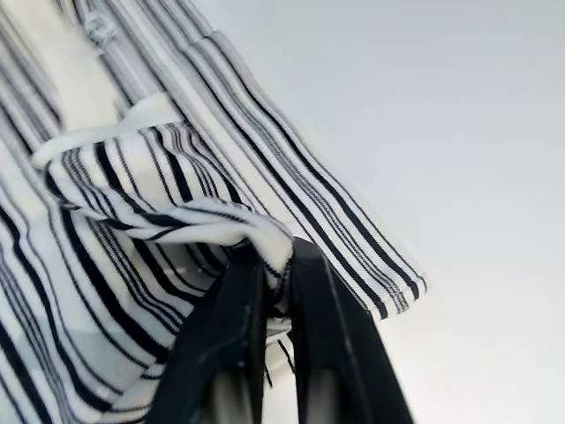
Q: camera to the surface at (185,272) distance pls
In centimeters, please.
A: 9.5 centimetres.
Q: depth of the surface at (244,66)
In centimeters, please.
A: 16.2 centimetres.
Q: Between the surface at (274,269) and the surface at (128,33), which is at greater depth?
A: The surface at (128,33).
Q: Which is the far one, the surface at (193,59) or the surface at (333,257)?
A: The surface at (193,59).
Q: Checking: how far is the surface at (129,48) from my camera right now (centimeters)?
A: 15.7 centimetres.
